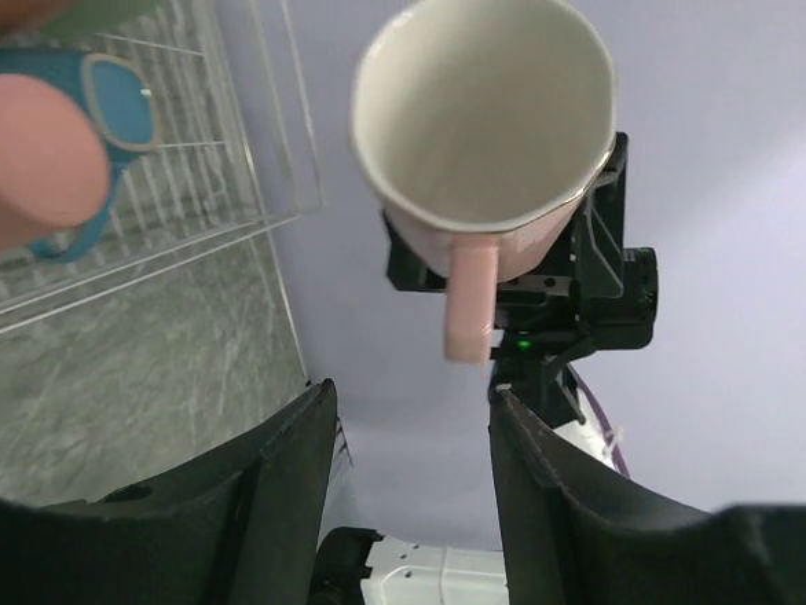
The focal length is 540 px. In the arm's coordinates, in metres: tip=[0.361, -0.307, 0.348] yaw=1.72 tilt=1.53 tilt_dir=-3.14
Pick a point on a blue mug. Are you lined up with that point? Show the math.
Blue mug: pixel (103, 83)
Where the gripper would land, going straight down: left of the image
Offset right in the image ≈ -0.013 m (measured parallel to the ground, though from here the point appears right of the landing spot)
Offset up in the image ≈ 0.192 m
Image right, in the arm's axes = (cos(yaw), sin(yaw)) = (cos(1.72), sin(1.72)) = (-0.149, 0.989)
Image up, in the arm's axes = (-sin(yaw), cos(yaw)) = (-0.989, -0.149)
Move = offset right × image right + offset up × image up = -0.013 × (-0.149, 0.989) + 0.192 × (-0.989, -0.149) = (-0.188, -0.041) m
Goal = tip + move = (0.361, -0.307) + (-0.188, -0.041) = (0.173, -0.348) m
Length of the move = √((-0.188)² + (-0.041)²) = 0.192 m
Lined up (within 0.02 m)? 0.192 ≥ 0.02, so no
